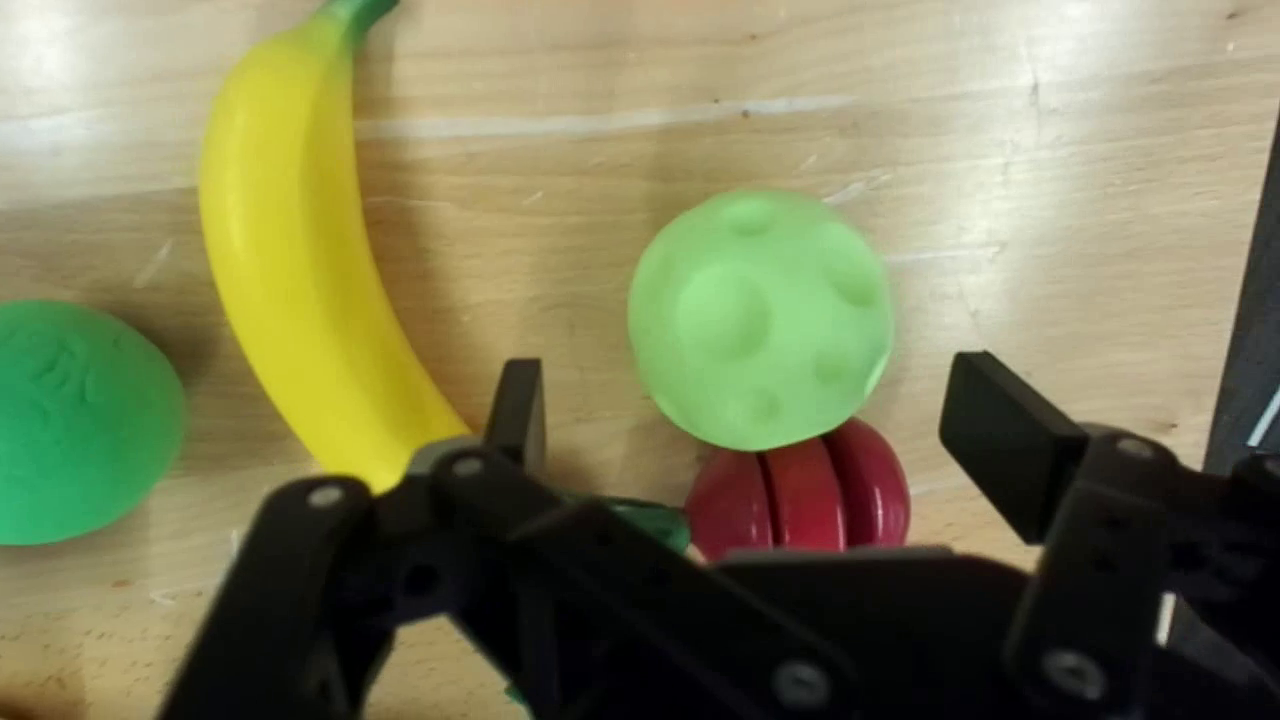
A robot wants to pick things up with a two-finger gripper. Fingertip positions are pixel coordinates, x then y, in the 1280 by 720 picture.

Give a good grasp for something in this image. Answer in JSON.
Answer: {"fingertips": [[612, 395], [891, 207]]}

